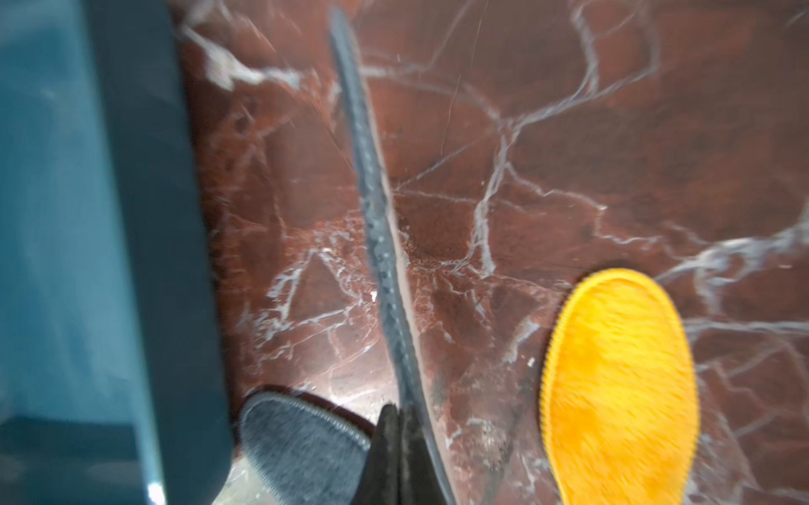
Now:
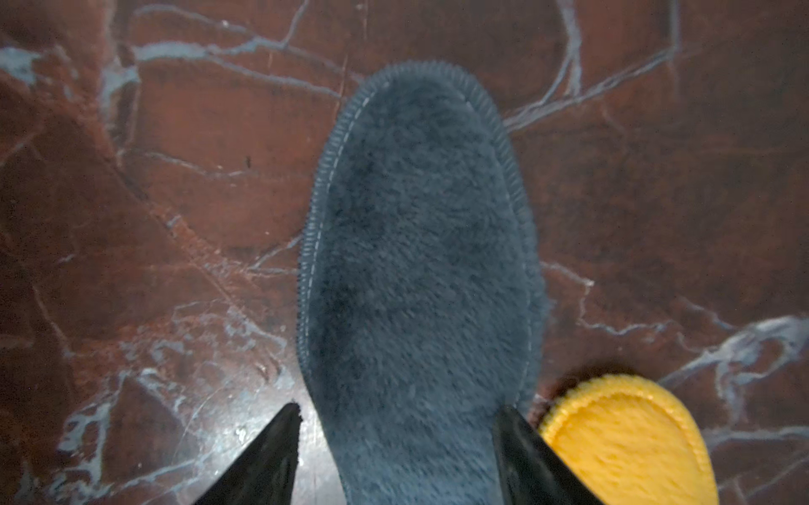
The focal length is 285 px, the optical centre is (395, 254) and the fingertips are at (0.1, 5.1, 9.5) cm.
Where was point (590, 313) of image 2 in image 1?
[602, 228]
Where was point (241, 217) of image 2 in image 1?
[392, 160]
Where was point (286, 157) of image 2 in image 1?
[421, 127]
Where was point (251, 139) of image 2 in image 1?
[403, 117]
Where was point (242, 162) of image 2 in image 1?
[397, 130]
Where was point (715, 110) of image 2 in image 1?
[684, 102]
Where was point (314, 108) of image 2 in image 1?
[439, 101]
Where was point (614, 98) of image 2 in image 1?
[617, 96]
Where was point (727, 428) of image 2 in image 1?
[706, 318]
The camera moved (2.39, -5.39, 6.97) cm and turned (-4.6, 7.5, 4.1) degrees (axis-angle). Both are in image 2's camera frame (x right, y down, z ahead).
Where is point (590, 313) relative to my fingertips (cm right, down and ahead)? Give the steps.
Same point in image 1: (602, 228)
Lens distortion: small
With the camera's turn undone = (602, 228) rotated by (4.6, -7.5, -4.1) degrees = (549, 195)
Shift in y = 195 - 313 = -118 px
Pixels from centre = 195 - 254 = -59 px
Depth = (focal length × move down - pixels from centre × move ahead) / shift = (285 × (-5.39) - (-59) × 6.97) / (-118) = (-1536.15 - (-411.23)) / (-118) = -1124.92 / (-118) = 9.5 cm
Right of the camera = (x - centre x) × depth / focal length = (590 - 395) × 9.5 / 285 = 6.5 cm
Down from the camera = (y - centre y) × depth / focal length = (313 - 254) × 9.5 / 285 = 2.0 cm
Offset = (right, down, depth) - fingertips = (6.5, 2.0, 9.5) - (0.1, 5.1, 9.5) = (6.4, -3.1, 0.0) cm
If I closed now, would that point be between the fingertips? no
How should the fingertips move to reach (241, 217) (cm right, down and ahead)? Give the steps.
Same point in image 1: (392, 160)
Lens distortion: small
With the camera's turn undone = (392, 160) rotated by (4.6, -7.5, -4.1) degrees = (346, 134)
Shift in x = 346 - 241 = 105 px
Pixels from centre = 346 - 395 = -49 px
Depth = (focal length × move right - pixels from centre × move ahead) / shift = (285 × 2.39 - (-49) × 6.97) / 105 = (681.15 - (-341.53)) / 105 = 1022.68 / 105 = 9.7 cm
Right of the camera = (x - centre x) × depth / focal length = (241 - 395) × 9.7 / 285 = -5.2 cm
Down from the camera = (y - centre y) × depth / focal length = (217 - 254) × 9.7 / 285 = -1.3 cm
Offset = (right, down, depth) - fingertips = (-5.2, -1.3, 9.7) - (0.1, 5.1, 9.5) = (-5.3, -6.4, 0.2) cm
If I closed now, would that point be between the fingertips? no
